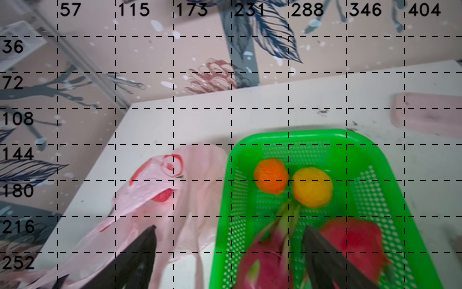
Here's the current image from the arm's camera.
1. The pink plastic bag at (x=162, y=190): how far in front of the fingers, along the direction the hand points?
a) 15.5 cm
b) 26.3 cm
a
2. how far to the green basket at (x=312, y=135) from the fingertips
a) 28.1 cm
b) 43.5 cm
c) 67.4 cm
a
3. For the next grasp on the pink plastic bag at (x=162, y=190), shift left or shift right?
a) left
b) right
a
